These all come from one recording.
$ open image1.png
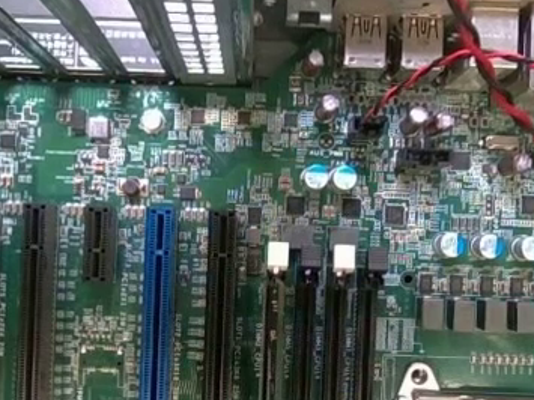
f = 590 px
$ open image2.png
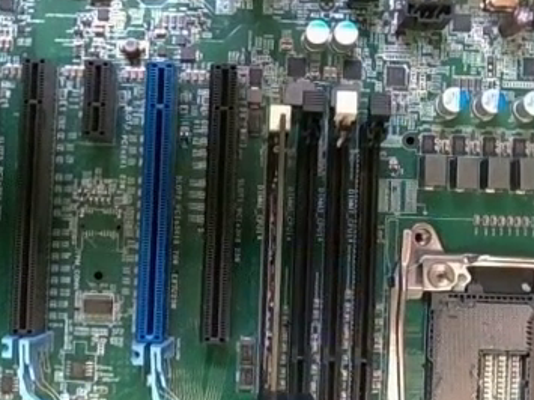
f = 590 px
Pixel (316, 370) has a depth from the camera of nineteen centimetres.
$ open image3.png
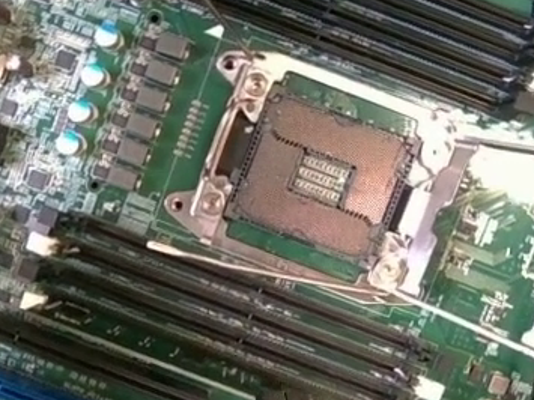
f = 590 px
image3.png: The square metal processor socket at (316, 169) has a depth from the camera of twenty-two centimetres.
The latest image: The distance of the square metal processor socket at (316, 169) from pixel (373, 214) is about three centimetres.
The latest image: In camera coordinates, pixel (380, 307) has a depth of twenty-two centimetres.
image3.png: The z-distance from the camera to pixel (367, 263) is twenty-two centimetres.
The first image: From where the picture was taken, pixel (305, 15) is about eighteen centimetres away.
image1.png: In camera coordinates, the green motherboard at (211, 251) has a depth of nineteen centimetres.
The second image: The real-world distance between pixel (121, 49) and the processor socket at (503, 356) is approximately sixteen centimetres.
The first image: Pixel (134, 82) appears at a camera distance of twenty centimetres.
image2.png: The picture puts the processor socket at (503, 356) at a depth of twenty centimetres.
